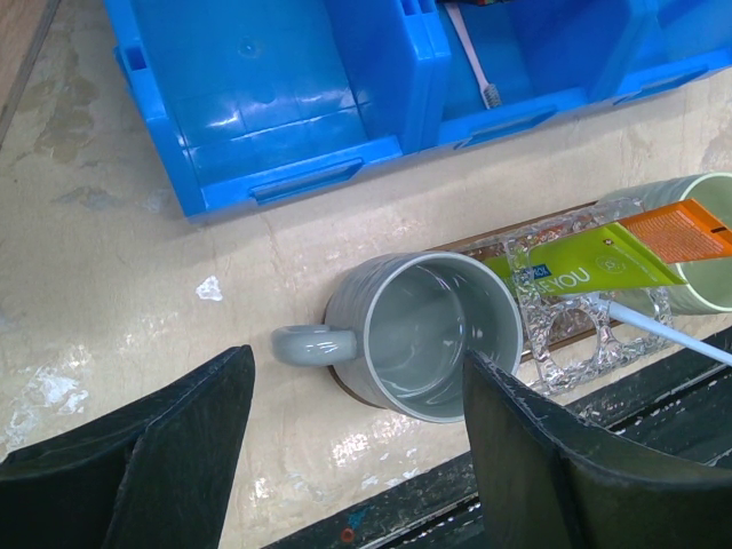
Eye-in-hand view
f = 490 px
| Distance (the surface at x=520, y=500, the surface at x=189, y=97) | 13.2 in |
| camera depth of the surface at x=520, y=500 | 3.4 in |
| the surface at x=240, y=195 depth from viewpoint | 11.6 in |
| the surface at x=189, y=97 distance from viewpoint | 13.4 in |
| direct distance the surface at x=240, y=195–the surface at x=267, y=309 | 3.5 in |
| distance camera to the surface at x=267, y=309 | 13.7 in |
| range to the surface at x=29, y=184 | 12.5 in |
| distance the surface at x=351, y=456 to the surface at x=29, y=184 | 11.1 in |
